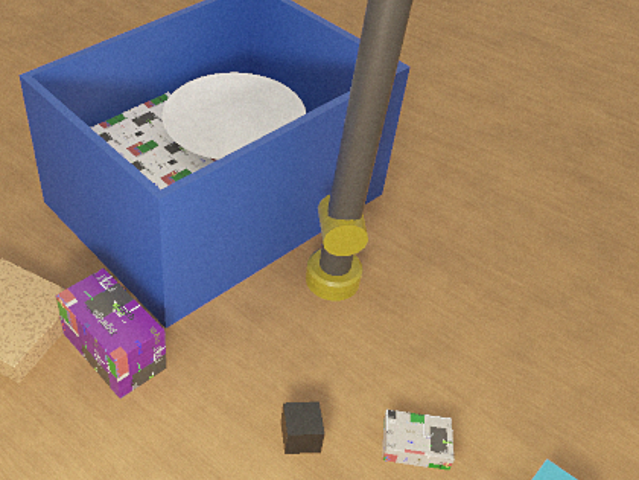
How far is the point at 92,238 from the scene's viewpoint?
100.9 centimetres

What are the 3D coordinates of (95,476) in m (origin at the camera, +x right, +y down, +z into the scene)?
(-0.240, 0.254, 0.809)

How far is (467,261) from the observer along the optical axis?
1.098 metres

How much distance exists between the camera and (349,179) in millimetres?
891

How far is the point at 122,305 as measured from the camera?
0.879m

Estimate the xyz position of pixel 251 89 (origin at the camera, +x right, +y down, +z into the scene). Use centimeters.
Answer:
(-9.8, -21.8, 111.6)

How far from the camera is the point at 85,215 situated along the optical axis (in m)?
0.986

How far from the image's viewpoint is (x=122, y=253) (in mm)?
951

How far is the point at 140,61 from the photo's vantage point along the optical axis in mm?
1062

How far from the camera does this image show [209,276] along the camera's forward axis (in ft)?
3.153

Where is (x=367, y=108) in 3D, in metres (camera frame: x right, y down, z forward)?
(0.048, -0.136, 0.822)

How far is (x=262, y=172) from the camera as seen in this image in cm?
91.5
